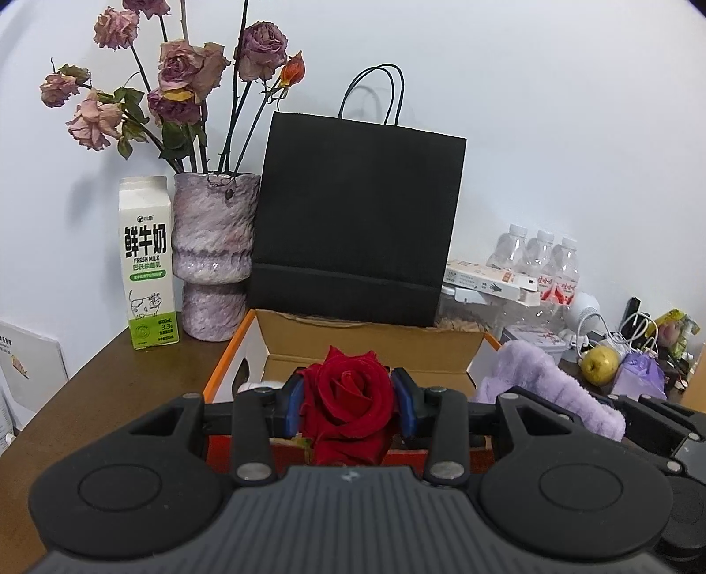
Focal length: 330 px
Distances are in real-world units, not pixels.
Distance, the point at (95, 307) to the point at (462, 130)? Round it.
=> 31 in
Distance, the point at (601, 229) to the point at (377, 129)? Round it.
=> 20 in
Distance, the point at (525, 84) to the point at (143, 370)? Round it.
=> 29 in
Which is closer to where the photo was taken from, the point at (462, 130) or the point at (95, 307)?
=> the point at (462, 130)
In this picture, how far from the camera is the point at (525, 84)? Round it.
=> 17 in
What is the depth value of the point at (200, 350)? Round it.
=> 17 in
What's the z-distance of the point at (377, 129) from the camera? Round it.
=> 15 in
